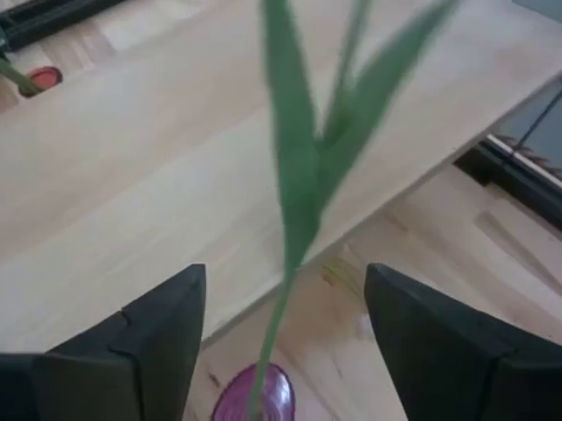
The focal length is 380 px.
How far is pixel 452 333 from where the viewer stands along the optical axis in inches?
2.77

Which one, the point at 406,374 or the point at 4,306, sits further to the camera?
the point at 4,306

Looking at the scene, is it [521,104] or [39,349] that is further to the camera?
[521,104]

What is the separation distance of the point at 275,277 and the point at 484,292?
21.9 cm

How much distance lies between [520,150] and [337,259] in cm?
19.4

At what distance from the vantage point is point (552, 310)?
30.1 cm

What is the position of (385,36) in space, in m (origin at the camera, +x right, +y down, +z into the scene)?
(0.066, -0.110, 0.246)

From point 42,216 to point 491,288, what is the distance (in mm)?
318

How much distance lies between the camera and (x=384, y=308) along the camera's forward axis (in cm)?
9.6

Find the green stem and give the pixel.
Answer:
[299, 200]

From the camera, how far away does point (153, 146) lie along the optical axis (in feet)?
0.67

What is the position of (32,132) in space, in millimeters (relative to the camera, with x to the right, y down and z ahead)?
(-148, -46, 213)

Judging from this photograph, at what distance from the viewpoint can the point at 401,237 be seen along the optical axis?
33.4 cm

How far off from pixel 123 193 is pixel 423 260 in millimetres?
245

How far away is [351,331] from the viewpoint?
29.5cm

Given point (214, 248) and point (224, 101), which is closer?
point (214, 248)

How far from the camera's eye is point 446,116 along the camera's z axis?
21.0cm

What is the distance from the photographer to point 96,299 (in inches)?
6.29
